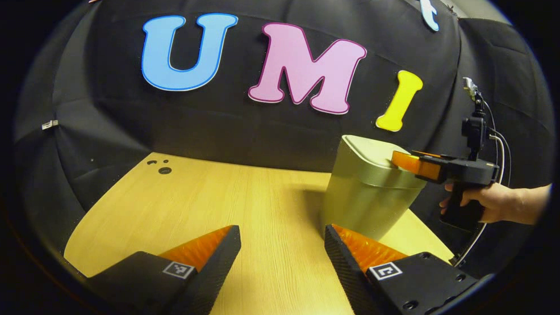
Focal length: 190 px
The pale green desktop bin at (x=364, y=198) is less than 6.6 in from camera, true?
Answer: no
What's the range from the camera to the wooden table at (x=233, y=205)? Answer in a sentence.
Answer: The picture puts the wooden table at (x=233, y=205) at a depth of 20.7 in.
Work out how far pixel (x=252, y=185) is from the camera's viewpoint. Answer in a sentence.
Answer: From the viewpoint of this photo, pixel (x=252, y=185) is 25.4 in away.
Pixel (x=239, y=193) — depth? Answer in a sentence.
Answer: The camera sees pixel (x=239, y=193) at a depth of 23.1 in.
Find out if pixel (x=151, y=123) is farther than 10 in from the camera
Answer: yes
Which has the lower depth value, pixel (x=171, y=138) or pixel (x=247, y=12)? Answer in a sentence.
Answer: Between pixel (x=171, y=138) and pixel (x=247, y=12), the one that comes first in depth is pixel (x=247, y=12).
